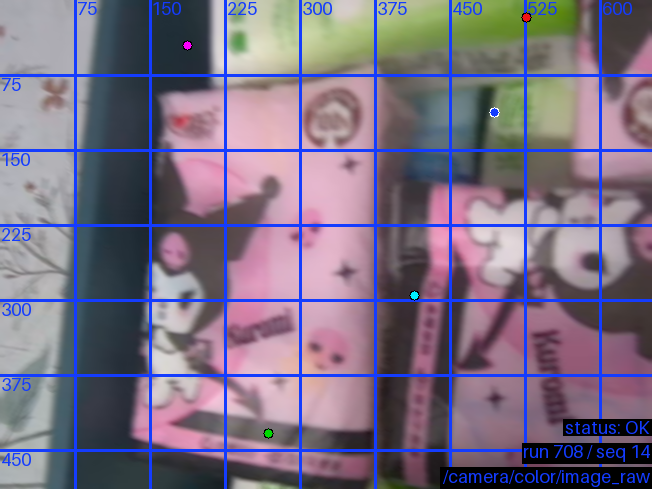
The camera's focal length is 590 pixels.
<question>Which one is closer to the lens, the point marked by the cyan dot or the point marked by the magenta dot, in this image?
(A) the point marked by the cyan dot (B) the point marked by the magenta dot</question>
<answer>A</answer>
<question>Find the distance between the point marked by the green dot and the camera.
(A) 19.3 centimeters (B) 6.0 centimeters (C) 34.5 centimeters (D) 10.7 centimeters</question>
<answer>D</answer>
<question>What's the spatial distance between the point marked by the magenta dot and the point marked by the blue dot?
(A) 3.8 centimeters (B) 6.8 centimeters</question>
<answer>B</answer>
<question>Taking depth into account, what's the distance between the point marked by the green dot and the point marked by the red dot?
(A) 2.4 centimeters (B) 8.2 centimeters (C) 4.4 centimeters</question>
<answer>B</answer>
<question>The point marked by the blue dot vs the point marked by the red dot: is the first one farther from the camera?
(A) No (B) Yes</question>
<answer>B</answer>
